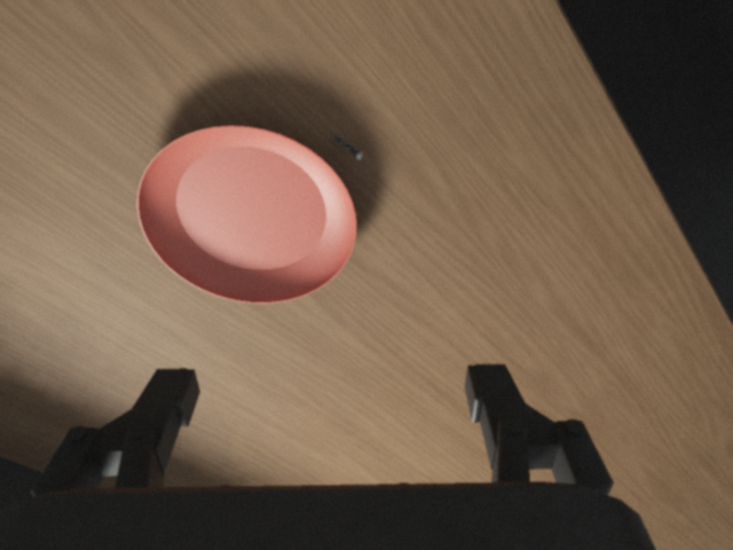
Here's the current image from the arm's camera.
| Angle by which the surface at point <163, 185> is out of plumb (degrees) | 62 |
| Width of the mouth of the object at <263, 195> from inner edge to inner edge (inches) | 6.7 |
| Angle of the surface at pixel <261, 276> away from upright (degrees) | 65 |
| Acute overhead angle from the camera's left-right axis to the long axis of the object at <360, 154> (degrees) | 39 |
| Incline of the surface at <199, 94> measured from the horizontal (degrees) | 0 |
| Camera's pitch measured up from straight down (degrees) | 41 |
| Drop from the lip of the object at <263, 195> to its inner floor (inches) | 0.7 |
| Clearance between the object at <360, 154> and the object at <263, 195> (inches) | 0.7 |
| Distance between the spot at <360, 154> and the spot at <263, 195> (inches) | 3.4 |
